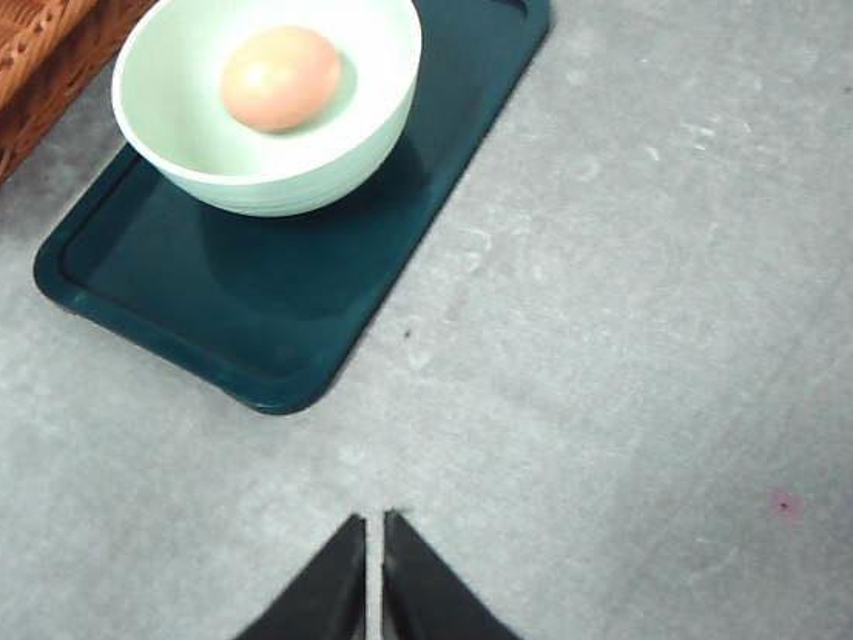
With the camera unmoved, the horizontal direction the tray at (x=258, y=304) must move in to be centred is right.
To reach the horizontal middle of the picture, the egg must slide right.
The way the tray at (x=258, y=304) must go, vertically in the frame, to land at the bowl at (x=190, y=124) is up.
